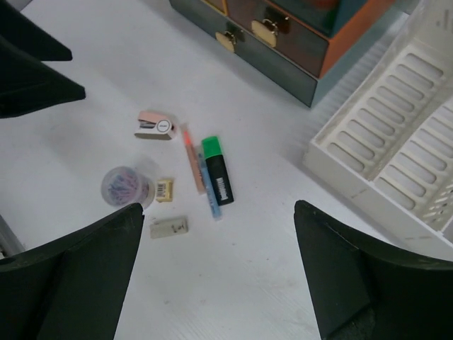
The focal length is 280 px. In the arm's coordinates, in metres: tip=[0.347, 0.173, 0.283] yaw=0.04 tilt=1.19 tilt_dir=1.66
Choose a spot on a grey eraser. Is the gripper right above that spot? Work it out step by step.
Grey eraser: at (169, 227)
Going straight down, the gripper lands at: (248, 242)
Error right in the picture ~ -0.114 m
Error up in the picture ~ 0.024 m
Picture right, in the arm's axes = (cos(yaw), sin(yaw)) = (cos(0.04), sin(0.04)) = (0.999, 0.040)
Picture up, in the arm's axes = (-sin(yaw), cos(yaw)) = (-0.040, 0.999)
Move = error right * picture right + error up * picture up = -0.114 * (0.999, 0.040) + 0.024 * (-0.040, 0.999) = (-0.115, 0.019) m
Target = tip + move = (0.347, 0.173) + (-0.115, 0.019) = (0.232, 0.192) m
Distance to move = sqrt((-0.115)**2 + 0.019**2) = 0.117 m
Lined up (within 0.02 m)? 0.117 >= 0.02, so no
